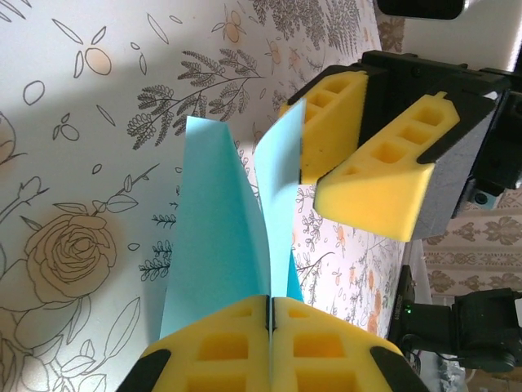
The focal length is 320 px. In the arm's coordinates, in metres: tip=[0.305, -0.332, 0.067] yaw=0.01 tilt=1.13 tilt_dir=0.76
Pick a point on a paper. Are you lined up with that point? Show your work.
Paper: pixel (214, 220)
Spot straight below the gripper: (165, 304)
Gap right in the image ≈ 0.004 m
Gap up in the image ≈ 0.031 m
Image right, in the arm's axes = (cos(yaw), sin(yaw)) = (cos(0.01), sin(0.01)) = (1.000, 0.010)
Image up, in the arm's axes = (-sin(yaw), cos(yaw)) = (-0.010, 1.000)
Move = gap right · image right + gap up · image up = 0.004 · (1.000, 0.010) + 0.031 · (-0.010, 1.000) = (0.004, 0.031) m
Goal = tip + move = (0.305, -0.332) + (0.004, 0.031) = (0.309, -0.301) m
Length of the move = √(0.004² + 0.031²) = 0.031 m
Lined up (within 0.02 m)? 0.031 ≥ 0.02, so no
